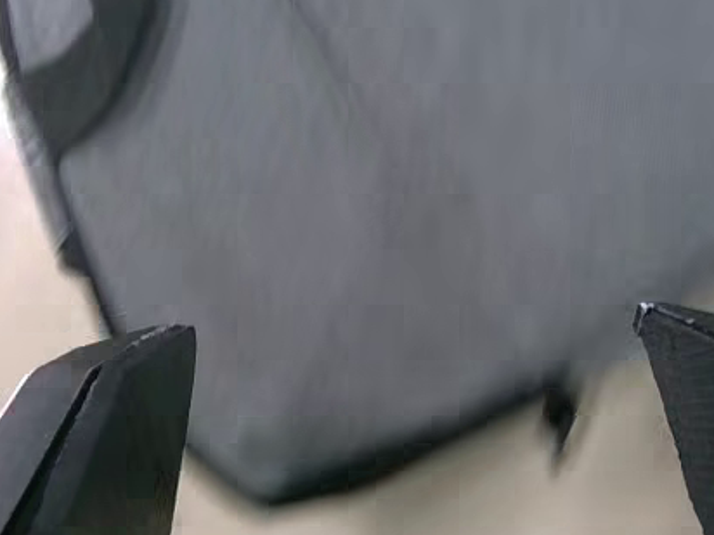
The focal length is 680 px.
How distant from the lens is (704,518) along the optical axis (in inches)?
3.39

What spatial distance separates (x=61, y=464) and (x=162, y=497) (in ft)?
0.078

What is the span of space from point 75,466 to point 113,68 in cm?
16.8

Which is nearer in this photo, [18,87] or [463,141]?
[463,141]

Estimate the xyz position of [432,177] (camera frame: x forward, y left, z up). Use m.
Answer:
(0.145, -0.016, 0.019)

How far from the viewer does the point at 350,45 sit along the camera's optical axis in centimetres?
16.2

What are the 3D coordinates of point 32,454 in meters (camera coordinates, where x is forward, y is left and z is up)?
(0.061, 0.029, -0.017)

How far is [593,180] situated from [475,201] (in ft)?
0.076

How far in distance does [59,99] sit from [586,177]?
6.44 inches

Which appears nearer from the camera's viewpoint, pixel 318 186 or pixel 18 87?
pixel 318 186

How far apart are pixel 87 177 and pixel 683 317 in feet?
0.553

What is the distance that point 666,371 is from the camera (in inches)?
3.77

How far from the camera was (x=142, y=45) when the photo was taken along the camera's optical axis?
198 mm

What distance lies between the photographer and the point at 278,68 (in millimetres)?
173

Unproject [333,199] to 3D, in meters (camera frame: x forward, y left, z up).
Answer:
(0.156, 0.005, 0.015)

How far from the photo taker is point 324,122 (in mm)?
163

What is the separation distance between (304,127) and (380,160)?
0.080 ft

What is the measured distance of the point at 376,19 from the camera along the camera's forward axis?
15.9cm

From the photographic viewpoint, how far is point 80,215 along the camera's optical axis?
0.200 m

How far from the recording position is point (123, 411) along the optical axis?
0.233ft
